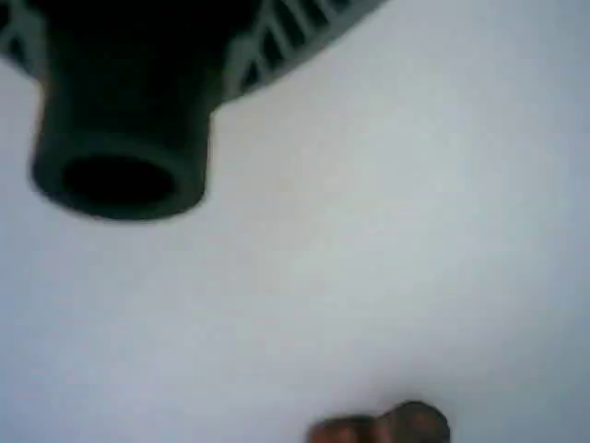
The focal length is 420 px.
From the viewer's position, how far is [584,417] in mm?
178

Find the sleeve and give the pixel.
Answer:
(120, 138)

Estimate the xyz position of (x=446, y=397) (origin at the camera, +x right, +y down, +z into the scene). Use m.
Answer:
(0.068, 0.079, 0.184)

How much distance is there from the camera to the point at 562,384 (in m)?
0.187

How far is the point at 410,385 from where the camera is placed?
0.187 m

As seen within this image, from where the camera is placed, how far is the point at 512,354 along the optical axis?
0.194 m

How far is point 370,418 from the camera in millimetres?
178

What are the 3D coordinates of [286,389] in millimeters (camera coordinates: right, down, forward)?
(-1, 77, 186)

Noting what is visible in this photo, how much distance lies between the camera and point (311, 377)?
18.9 cm

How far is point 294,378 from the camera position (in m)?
0.189

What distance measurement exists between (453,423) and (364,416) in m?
0.037

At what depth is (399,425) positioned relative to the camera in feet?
0.572

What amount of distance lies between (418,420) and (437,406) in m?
0.012
